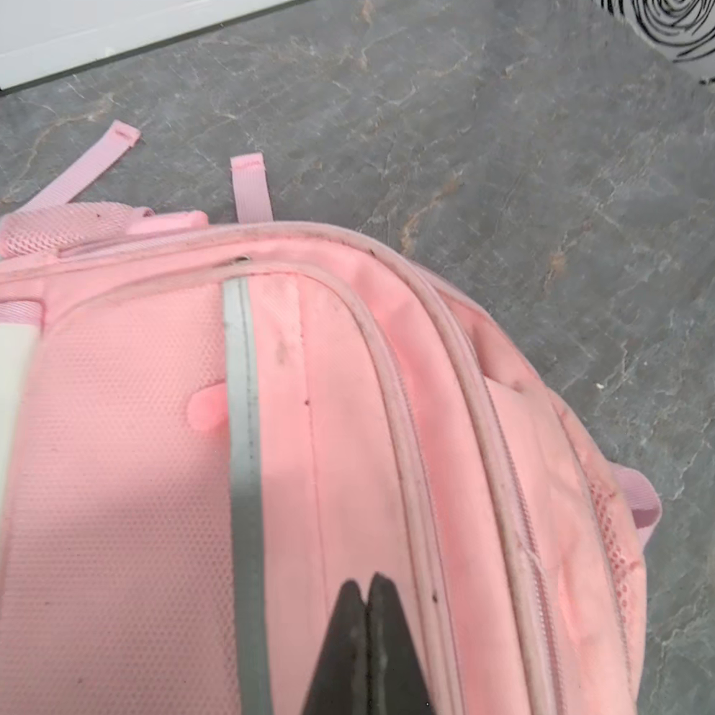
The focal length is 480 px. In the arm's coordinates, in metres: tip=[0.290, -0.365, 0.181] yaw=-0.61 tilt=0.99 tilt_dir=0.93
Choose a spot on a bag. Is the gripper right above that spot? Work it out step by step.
Bag: pixel (145, 484)
Going straight down, the gripper lands at: (348, 615)
Gap right in the image ≈ -0.072 m
Gap up in the image ≈ 0.036 m
Image right, in the arm's axes = (cos(yaw), sin(yaw)) = (cos(-0.61), sin(-0.61)) = (0.820, -0.573)
Image up, in the arm's axes = (-sin(yaw), cos(yaw)) = (0.573, 0.820)
Move = gap right × image right + gap up × image up = -0.072 × (0.820, -0.573) + 0.036 × (0.573, 0.820) = (-0.038, 0.071) m
New position = tip + move = (0.290, -0.365) + (-0.038, 0.071) = (0.252, -0.294) m
Length of the move = √((-0.038)² + 0.071²) = 0.081 m
Lined up (within 0.02 m)? 0.081 ≥ 0.02, so no
